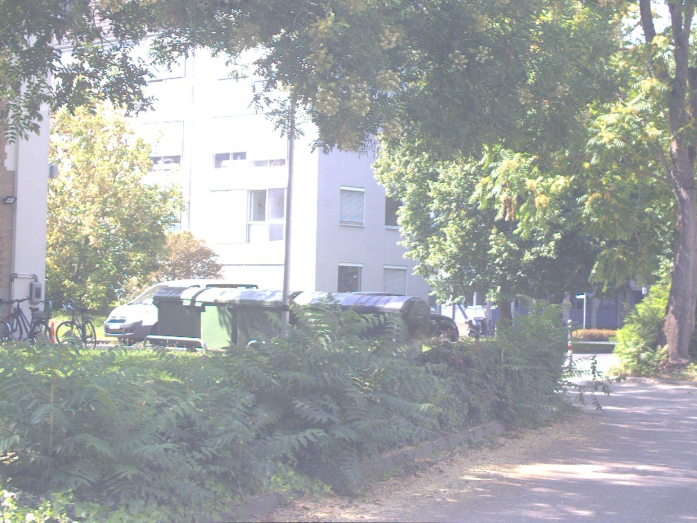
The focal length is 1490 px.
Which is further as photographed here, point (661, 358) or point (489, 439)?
point (661, 358)

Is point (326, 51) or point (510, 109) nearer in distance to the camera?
point (326, 51)

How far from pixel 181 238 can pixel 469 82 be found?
45323 millimetres

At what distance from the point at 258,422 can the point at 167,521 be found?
92.3 inches

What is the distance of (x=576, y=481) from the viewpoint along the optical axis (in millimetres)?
12413

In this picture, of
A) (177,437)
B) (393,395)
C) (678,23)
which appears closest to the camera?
(177,437)

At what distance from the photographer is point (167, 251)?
49.4 meters

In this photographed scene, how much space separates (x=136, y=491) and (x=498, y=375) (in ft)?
27.6

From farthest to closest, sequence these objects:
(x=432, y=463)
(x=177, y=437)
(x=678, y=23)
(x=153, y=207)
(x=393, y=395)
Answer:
(x=153, y=207)
(x=678, y=23)
(x=432, y=463)
(x=393, y=395)
(x=177, y=437)

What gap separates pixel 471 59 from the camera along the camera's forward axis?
13797 millimetres

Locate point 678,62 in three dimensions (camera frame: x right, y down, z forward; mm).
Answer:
(6123, -3664, 27802)

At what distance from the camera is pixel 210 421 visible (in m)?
8.91

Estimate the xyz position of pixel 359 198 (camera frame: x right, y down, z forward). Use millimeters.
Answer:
(441, -2508, 60396)

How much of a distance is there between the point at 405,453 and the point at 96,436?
488 cm

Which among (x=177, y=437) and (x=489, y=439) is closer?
(x=177, y=437)

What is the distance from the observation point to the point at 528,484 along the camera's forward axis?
12.1m

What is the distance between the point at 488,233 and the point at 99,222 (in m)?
12.7

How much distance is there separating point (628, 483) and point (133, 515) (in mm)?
5802

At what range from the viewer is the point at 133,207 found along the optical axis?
4874 centimetres

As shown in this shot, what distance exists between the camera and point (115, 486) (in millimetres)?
8006

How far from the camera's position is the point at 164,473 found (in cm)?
854

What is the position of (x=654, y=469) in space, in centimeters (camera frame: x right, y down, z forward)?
(278, 188, 1366)

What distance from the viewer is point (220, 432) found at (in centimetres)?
894
